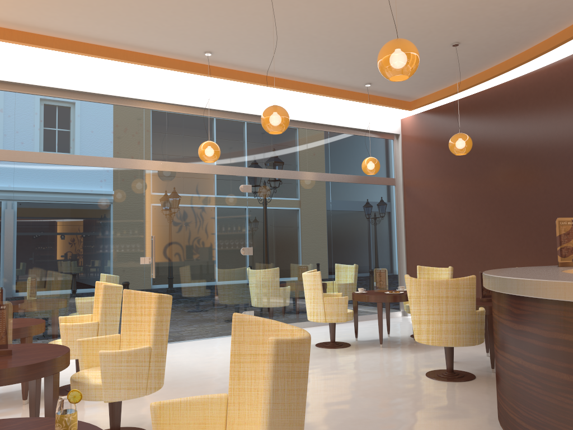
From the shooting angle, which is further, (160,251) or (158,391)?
(160,251)

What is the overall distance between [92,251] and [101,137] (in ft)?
5.16

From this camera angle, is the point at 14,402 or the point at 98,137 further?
the point at 98,137

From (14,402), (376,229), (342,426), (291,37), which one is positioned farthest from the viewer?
(376,229)

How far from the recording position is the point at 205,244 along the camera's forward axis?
7.52 metres

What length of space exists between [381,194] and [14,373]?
7.52 m

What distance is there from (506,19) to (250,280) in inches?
198

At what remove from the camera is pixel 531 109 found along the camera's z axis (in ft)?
23.6

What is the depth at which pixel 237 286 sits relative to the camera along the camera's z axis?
774 cm

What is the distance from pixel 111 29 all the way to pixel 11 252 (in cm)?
302

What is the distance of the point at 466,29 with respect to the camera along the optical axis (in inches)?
244

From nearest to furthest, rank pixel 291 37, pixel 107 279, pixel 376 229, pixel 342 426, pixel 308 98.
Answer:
1. pixel 342 426
2. pixel 291 37
3. pixel 107 279
4. pixel 308 98
5. pixel 376 229

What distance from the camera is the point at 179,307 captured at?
23.7 feet

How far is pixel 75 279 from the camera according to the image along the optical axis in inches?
258

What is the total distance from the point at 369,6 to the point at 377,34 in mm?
750

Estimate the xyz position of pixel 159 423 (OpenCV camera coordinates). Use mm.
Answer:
(-516, 842, 2011)

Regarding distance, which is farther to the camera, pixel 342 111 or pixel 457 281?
pixel 342 111

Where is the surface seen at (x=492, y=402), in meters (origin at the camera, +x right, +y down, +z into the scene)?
(1.70, 1.55, 4.11)

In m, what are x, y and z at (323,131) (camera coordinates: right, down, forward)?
(0.65, -1.47, 8.81)

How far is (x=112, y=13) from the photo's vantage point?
558 centimetres

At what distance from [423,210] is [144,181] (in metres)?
5.00

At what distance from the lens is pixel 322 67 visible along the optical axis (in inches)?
291

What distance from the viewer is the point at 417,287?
4857 millimetres
